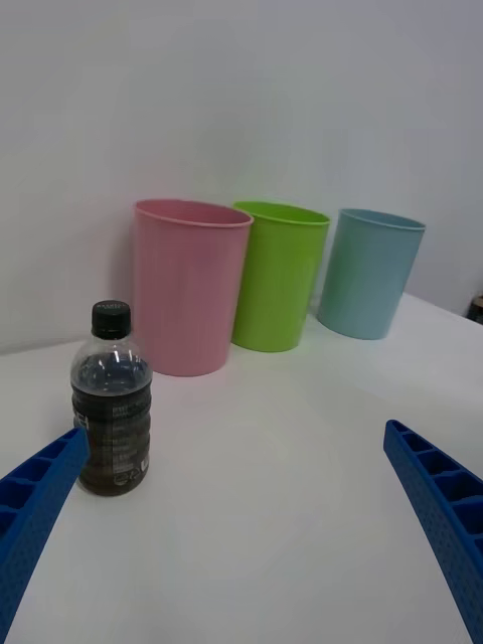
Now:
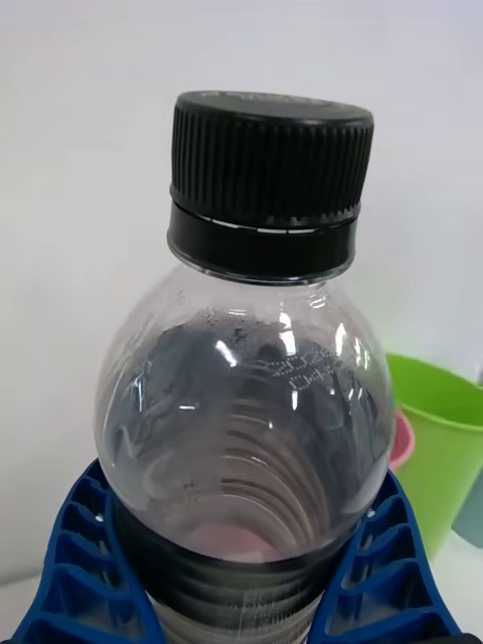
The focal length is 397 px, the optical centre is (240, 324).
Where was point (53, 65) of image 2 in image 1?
out of view
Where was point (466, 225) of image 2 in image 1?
[317, 100]
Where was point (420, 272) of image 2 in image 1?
[284, 136]
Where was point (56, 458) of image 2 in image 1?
[43, 260]
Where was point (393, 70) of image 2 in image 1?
out of view
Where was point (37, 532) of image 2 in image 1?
[39, 313]
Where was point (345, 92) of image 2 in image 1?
out of view
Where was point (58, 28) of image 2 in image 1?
out of view
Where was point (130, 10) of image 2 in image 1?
out of view
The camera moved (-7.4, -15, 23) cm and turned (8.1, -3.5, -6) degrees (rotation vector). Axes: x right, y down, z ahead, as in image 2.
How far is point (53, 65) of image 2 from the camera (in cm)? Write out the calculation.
Match in image 1: out of view, so can't triangulate
Depth: about 24.2 cm
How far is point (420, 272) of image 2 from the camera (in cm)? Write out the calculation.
Match in image 1: (284, 136)
Lens distortion: small
Without the rotation = (284, 136) rotated by (-8.1, 3.5, 6) degrees = (322, 206)
Disparity in x = 322 - 420 = -98 px
Pixels from centre = 322 - 240 = 82 px
Depth = (focal length * move right - pixels from centre * move ahead) / disparity = (397 * (-7.4) - 82 * 23) / (-98) = (-2937.8 - 1886) / (-98) = -4823.8 / (-98) = 49.2 cm
